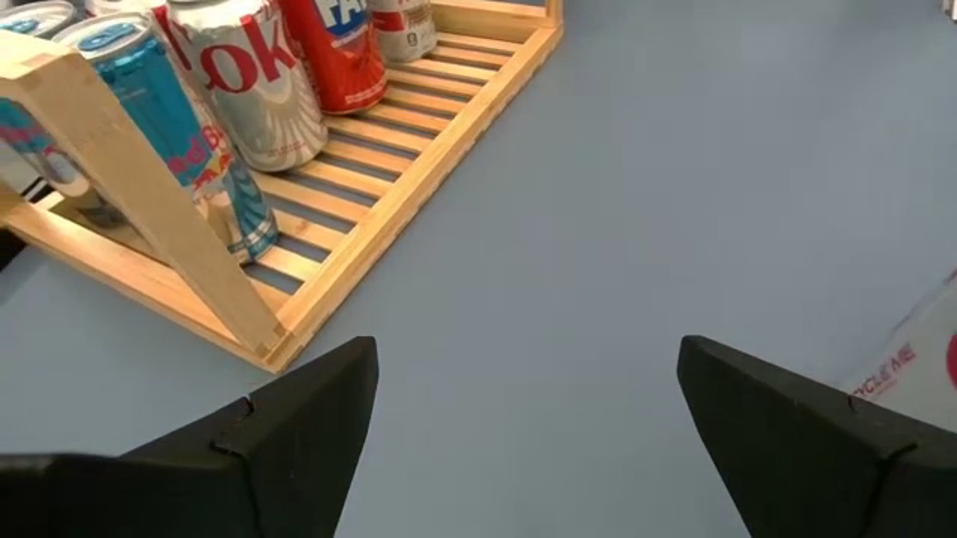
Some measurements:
Along the horizontal axis, is the gripper to the left of the red can @ column 326, row 23?
(A) No (B) Yes
=> (A)
Quick question: if the gripper goes left, does it move toward the silver-and-red can @ column 241, row 65?
(A) Yes (B) No
=> (A)
Determine whether a 50 centimetres forward translation of the gripper leaves the fingertips short of the point level with the silver-and-red can @ column 241, row 65.
(A) Yes (B) No
=> (B)
Is advancing the gripper 16 centimetres enough to take its fingertips past the red can @ column 326, row 23?
(A) No (B) Yes
=> (A)
